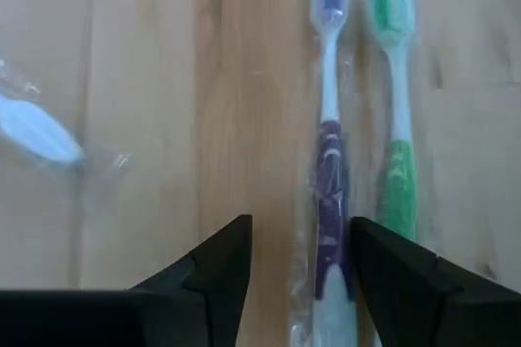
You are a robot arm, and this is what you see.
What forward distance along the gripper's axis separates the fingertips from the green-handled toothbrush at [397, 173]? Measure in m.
0.007 m
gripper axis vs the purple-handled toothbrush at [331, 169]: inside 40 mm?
Yes
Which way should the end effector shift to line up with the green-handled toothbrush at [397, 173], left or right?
Right
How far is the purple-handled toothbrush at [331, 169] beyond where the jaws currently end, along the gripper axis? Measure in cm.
0.7 cm
